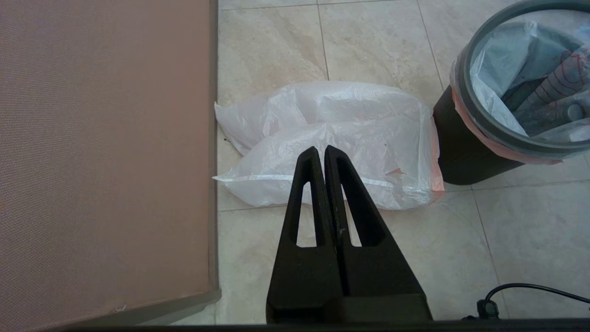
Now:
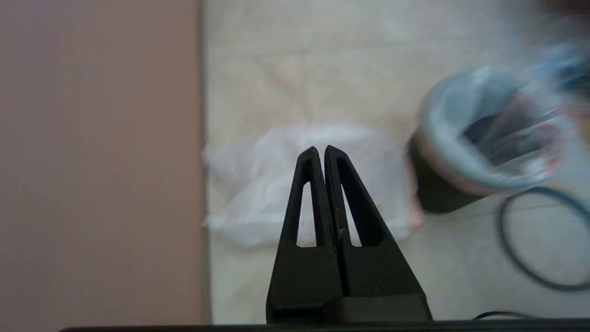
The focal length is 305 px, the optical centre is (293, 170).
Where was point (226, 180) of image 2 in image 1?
[236, 137]
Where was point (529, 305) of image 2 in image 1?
[550, 282]
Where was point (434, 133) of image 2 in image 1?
[469, 91]
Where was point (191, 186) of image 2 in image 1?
[200, 143]
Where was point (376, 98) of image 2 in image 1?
[401, 57]
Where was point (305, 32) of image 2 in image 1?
out of view
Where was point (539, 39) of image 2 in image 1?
out of view
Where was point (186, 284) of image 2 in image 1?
[193, 241]
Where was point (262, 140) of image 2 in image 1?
[275, 97]
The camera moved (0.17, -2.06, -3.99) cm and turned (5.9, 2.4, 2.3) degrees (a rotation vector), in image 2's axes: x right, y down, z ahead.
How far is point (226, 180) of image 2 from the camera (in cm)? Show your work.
In image 1: (236, 137)
Lens distortion: small
With the camera's turn undone = (236, 137) rotated by (-5.9, -2.4, -2.3) degrees = (222, 171)
Disparity in y = 171 − 180 = -9 px, too small to triangulate
Depth ≈ 74.9 cm
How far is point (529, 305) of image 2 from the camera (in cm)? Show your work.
In image 1: (550, 282)
Lens distortion: small
With the camera's turn undone = (550, 282) rotated by (-5.9, -2.4, -2.3) degrees = (544, 304)
Disparity in x = 544 − 529 = 15 px
Pixels from centre = 544 − 293 = 251 px
Depth = (focal length × move right − pixels from centre × move ahead) / disparity = (305 × 0.17 − 251 × (-3.99)) / 15 = (51.85 − (-1001.49)) / 15 = 1053.34 / 15 = 70.2 cm
